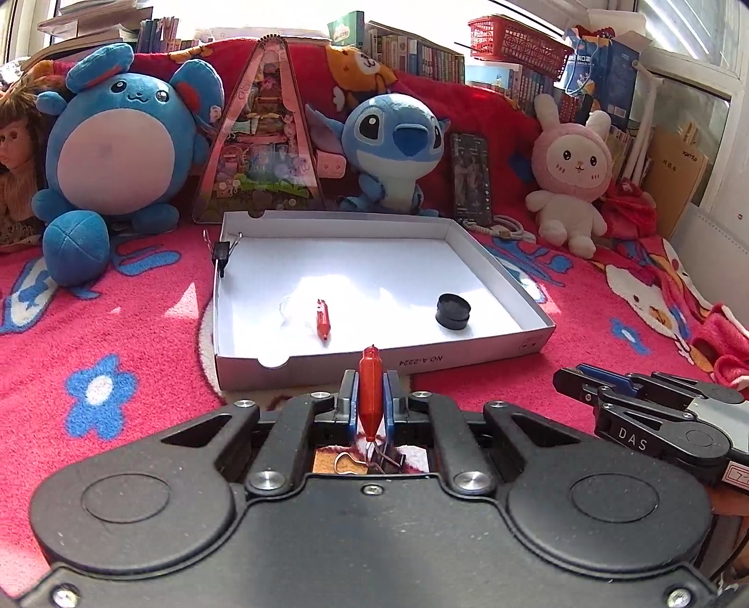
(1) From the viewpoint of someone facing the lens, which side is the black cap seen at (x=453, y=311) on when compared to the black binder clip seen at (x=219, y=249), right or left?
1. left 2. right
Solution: 1
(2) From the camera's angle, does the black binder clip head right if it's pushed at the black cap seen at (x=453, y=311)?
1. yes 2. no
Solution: 1
